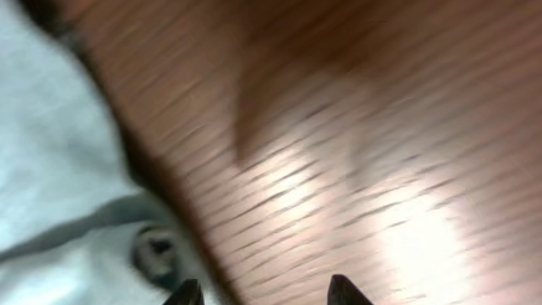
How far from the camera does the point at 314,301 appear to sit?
136 mm

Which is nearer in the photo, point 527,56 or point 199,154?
point 527,56

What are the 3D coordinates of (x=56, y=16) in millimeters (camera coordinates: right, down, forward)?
(-55, -35, 103)

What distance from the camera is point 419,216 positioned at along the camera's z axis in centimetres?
11.3

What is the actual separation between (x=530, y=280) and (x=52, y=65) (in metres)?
0.149

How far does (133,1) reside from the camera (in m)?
0.098

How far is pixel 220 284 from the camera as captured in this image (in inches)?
5.50

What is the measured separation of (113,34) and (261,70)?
0.039m

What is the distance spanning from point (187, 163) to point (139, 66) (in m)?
0.030

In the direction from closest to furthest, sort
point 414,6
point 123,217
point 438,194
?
1. point 414,6
2. point 438,194
3. point 123,217

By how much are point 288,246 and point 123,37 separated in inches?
3.01

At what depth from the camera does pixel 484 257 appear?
116 mm

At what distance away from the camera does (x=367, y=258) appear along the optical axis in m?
0.123

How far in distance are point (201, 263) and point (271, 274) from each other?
24 millimetres

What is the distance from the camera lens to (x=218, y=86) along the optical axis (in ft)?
0.344

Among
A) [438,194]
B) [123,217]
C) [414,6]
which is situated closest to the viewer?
[414,6]

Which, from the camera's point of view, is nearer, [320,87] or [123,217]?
[320,87]

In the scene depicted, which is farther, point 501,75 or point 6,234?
point 6,234

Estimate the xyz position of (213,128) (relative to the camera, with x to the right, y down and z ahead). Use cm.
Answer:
(-1.6, -0.7, 11.1)

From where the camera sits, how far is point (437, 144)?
0.336 feet

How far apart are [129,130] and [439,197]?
0.089 m

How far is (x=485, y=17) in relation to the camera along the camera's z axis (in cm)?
8.7

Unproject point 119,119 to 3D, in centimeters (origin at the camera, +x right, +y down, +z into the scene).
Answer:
(-4.3, -0.9, 11.4)
